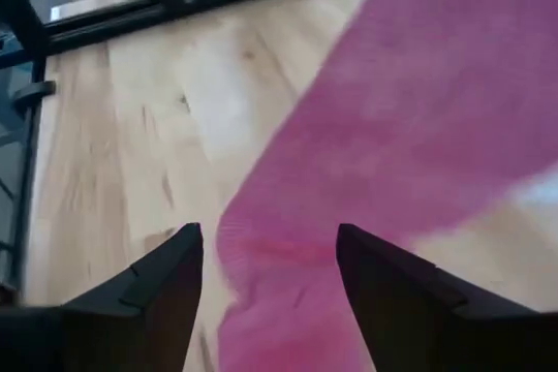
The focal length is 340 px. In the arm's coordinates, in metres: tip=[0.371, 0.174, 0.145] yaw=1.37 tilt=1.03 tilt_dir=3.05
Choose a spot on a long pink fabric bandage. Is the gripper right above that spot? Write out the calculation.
Long pink fabric bandage: pixel (431, 119)
Spot straight below the gripper: (297, 347)
Error right in the picture ≈ 0.159 m
Error up in the picture ≈ 0.214 m
Picture right, in the arm's axes = (cos(yaw), sin(yaw)) = (cos(1.37), sin(1.37)) = (0.199, 0.980)
Picture up, in the arm's axes = (-sin(yaw), cos(yaw)) = (-0.980, 0.199)
Move = error right × picture right + error up × picture up = 0.159 × (0.199, 0.980) + 0.214 × (-0.980, 0.199) = (-0.178, 0.198) m
Goal = tip + move = (0.371, 0.174) + (-0.178, 0.198) = (0.193, 0.372) m
Length of the move = √((-0.178)² + 0.198²) = 0.266 m
Lined up (within 0.02 m)? 0.266 ≥ 0.02, so no
